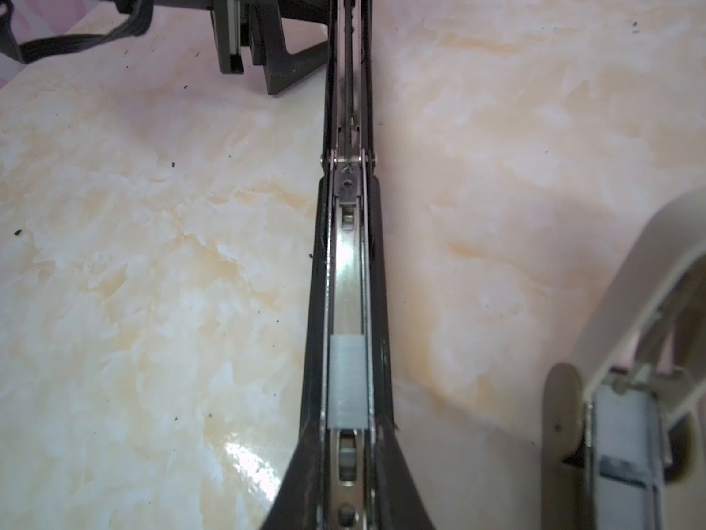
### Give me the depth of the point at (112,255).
Approximately 7.2 in.

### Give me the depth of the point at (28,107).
Approximately 11.2 in.

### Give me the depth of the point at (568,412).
Approximately 3.6 in.

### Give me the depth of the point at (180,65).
Approximately 9.9 in.

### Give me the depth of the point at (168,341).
Approximately 5.9 in.

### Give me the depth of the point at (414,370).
Approximately 4.8 in.

